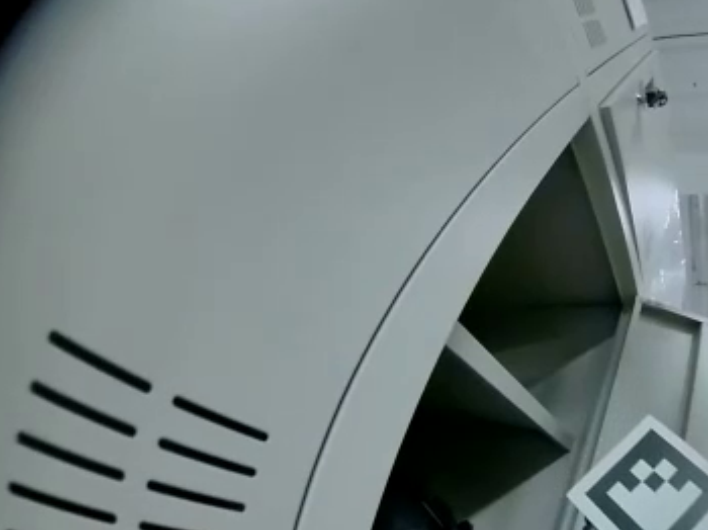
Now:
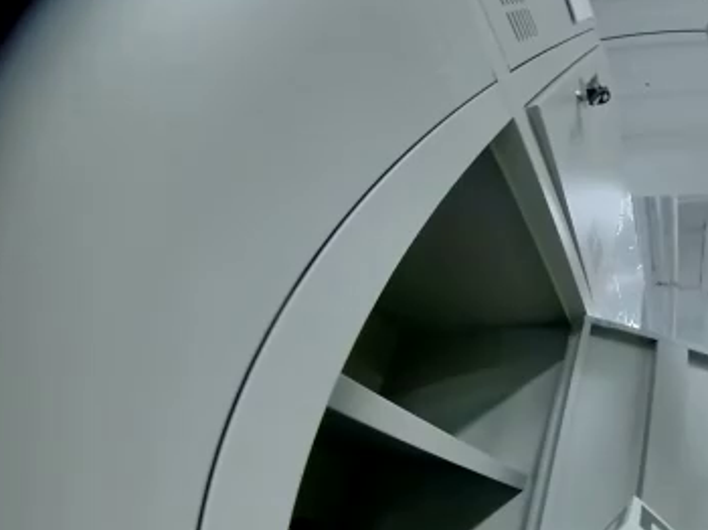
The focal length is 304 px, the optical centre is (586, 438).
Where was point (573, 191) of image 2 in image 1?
[633, 184]
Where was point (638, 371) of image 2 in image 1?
[681, 351]
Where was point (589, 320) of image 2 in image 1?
[640, 300]
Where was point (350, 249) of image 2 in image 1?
[487, 207]
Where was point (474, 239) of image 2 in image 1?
[543, 222]
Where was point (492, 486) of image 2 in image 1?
[547, 442]
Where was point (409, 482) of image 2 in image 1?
[461, 443]
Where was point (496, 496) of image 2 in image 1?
[549, 453]
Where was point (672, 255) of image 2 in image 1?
out of view
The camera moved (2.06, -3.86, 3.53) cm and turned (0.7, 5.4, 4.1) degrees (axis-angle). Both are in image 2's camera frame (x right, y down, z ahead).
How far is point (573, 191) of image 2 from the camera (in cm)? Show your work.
Same point in image 1: (633, 184)
Lens distortion: too large to triangulate
Depth by eye ≈ 27.7 cm
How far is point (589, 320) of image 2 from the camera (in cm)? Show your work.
Same point in image 1: (640, 300)
Lens distortion: too large to triangulate
Depth by eye ≈ 38.1 cm
